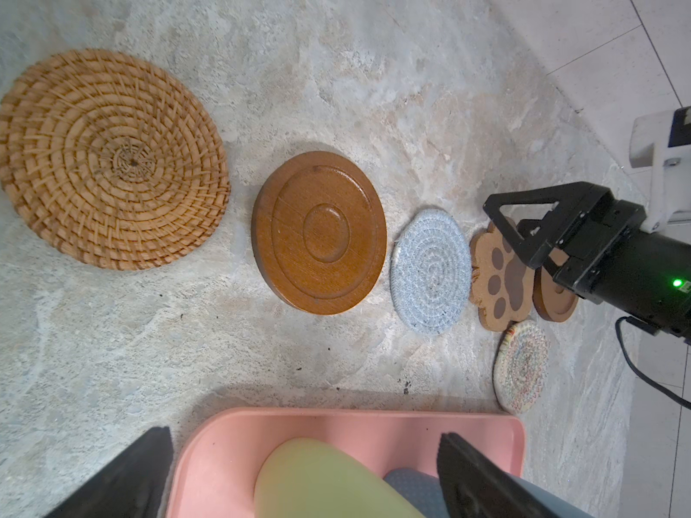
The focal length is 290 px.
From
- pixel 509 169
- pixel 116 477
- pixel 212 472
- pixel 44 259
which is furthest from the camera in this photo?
pixel 509 169

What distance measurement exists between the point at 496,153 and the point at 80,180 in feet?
1.251

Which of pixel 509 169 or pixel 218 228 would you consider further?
pixel 509 169

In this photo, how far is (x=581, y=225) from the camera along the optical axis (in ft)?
0.892

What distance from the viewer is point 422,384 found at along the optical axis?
0.928 feet

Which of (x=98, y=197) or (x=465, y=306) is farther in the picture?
(x=465, y=306)

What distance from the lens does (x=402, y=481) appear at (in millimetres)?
237

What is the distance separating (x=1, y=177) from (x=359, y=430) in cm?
26.4

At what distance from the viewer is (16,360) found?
0.118m

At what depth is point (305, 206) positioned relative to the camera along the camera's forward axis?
0.205m

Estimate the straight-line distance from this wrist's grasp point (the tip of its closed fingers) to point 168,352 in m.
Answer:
0.113

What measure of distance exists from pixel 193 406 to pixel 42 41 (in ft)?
0.647

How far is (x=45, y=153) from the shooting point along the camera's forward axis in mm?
124

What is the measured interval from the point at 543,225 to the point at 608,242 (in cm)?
4.3

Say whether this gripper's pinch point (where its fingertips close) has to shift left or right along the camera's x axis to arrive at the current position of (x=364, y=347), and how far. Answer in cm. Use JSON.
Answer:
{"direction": "right", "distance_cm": 2.8}

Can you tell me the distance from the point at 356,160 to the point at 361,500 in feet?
0.687

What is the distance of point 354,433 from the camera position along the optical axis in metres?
0.230

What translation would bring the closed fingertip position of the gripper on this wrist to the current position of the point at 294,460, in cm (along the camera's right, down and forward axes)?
(-1.8, 6.1, 8.1)

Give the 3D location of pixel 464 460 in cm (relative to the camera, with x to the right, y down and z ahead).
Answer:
(3.1, 5.1, 8.0)

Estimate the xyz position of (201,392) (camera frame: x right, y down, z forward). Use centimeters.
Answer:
(-9.0, 7.8, 16.7)

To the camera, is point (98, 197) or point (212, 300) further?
point (212, 300)

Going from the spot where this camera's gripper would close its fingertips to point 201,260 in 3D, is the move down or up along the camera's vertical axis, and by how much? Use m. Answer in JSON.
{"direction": "up", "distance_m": 0.055}

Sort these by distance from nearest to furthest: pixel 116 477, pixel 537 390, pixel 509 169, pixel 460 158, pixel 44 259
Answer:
pixel 116 477
pixel 44 259
pixel 460 158
pixel 509 169
pixel 537 390

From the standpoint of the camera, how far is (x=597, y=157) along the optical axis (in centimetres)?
51.9

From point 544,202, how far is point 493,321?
0.407 ft

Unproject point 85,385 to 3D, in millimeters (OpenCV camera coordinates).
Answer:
(-137, 62, 133)

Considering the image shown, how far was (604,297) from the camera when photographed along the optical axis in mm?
277
